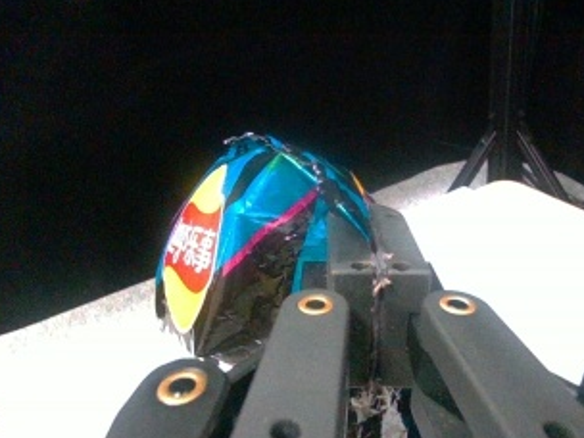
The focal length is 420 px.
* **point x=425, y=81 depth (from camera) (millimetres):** 1214
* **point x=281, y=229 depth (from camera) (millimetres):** 114
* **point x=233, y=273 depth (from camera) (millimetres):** 115
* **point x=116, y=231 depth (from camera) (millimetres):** 1139
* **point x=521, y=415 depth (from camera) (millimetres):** 48
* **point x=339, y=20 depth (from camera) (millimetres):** 1058
